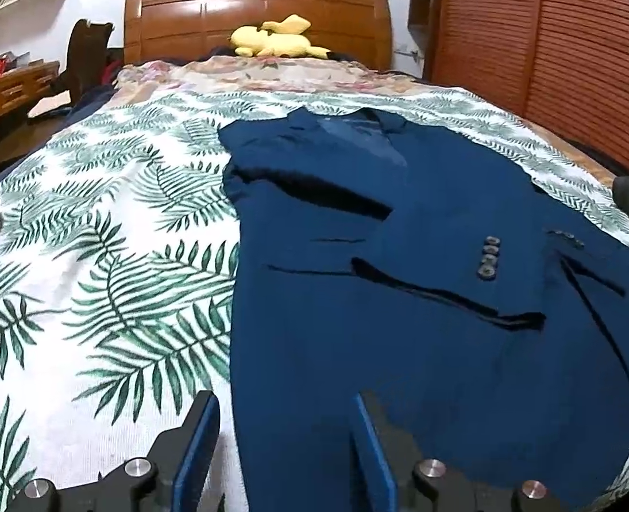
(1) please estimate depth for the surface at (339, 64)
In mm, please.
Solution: 1455 mm.
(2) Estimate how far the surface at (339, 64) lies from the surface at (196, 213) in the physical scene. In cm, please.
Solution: 144.5 cm.
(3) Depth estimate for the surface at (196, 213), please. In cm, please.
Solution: 30.0 cm.
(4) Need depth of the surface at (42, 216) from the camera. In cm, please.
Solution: 29.2 cm.
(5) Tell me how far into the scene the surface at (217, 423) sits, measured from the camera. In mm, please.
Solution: 102 mm.
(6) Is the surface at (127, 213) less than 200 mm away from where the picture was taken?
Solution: No.
